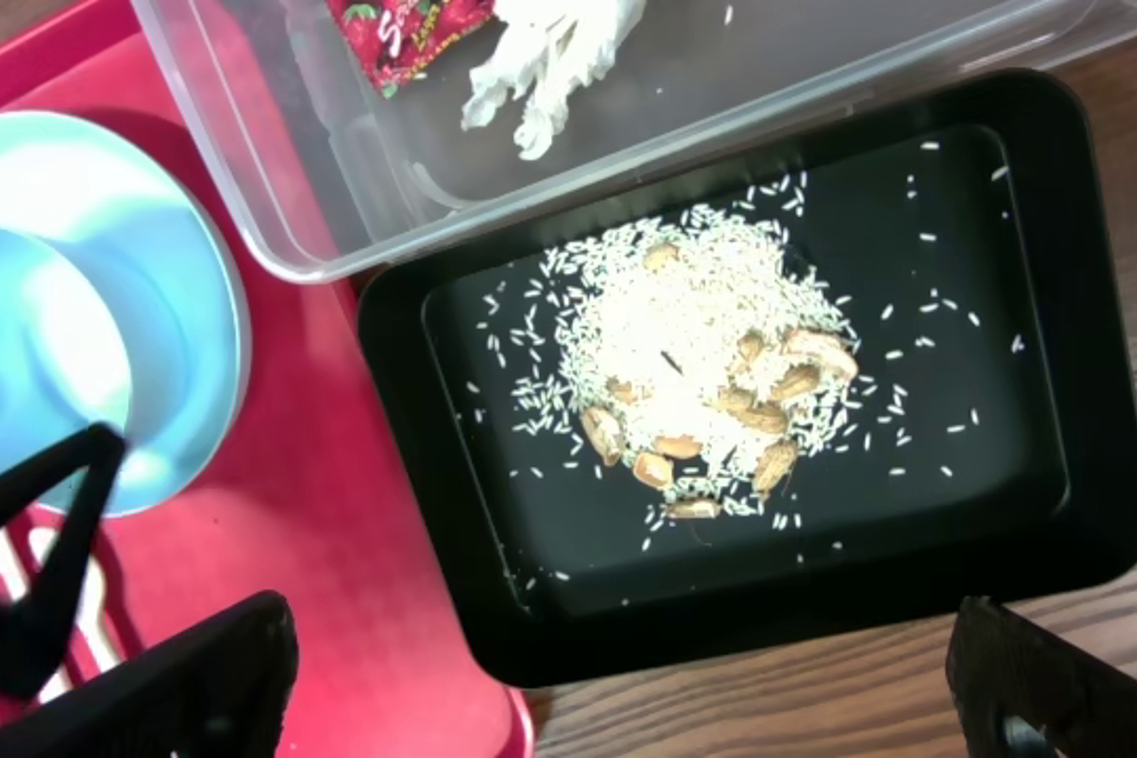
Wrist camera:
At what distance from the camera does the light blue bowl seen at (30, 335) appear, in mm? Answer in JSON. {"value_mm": 328}
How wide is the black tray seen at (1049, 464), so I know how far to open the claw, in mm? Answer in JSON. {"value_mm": 271}
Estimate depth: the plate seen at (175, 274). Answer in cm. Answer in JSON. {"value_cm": 30.2}
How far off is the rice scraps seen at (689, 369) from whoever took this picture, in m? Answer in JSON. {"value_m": 0.284}
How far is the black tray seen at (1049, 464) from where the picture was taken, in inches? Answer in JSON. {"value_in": 10.9}
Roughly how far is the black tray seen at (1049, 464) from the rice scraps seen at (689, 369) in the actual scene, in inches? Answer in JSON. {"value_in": 6.0}
